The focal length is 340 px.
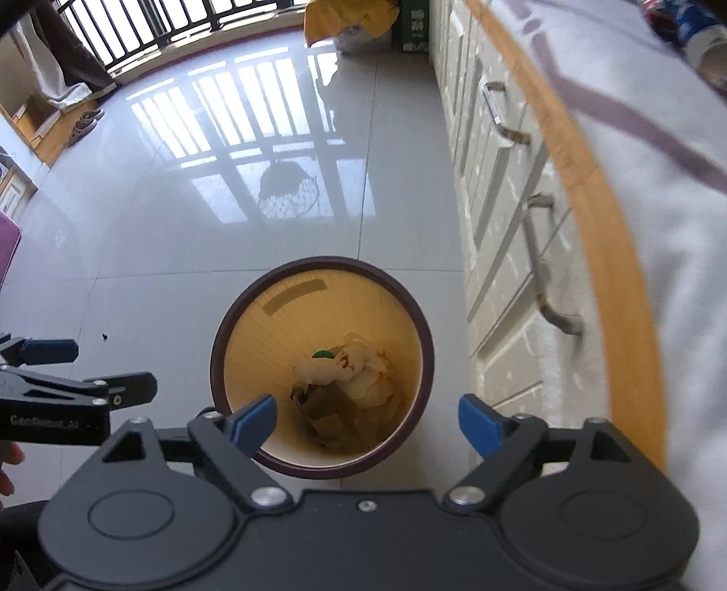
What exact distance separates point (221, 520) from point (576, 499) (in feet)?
0.211

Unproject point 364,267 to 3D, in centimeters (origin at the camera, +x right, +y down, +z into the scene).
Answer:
(-0.9, -5.2, 36.9)

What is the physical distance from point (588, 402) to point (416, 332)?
0.210m

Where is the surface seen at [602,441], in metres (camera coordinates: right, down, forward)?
(0.065, 0.036, 0.075)

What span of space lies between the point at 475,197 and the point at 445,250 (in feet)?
0.699

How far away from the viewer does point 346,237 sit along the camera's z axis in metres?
0.699

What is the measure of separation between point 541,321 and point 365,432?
1.141ft

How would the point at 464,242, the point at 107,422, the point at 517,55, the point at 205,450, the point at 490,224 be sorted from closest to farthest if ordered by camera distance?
1. the point at 205,450
2. the point at 107,422
3. the point at 517,55
4. the point at 490,224
5. the point at 464,242

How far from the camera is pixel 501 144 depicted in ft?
1.002

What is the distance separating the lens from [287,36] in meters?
1.222

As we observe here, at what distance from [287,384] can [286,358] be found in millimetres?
47

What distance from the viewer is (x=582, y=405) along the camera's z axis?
159mm

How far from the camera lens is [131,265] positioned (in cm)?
73.9

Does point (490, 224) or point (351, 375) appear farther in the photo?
point (351, 375)

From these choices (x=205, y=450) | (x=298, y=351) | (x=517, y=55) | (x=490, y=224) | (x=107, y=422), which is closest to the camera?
(x=205, y=450)

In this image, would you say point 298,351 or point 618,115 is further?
point 298,351

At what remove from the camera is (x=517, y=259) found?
0.285m

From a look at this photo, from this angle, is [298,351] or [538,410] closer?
[538,410]

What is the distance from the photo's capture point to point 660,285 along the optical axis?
63mm

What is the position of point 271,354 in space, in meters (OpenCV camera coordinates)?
(-0.138, 0.053, 0.450)

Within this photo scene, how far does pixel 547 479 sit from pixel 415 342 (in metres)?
0.307

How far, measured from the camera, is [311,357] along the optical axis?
0.551 m

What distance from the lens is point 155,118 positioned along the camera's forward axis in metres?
1.053
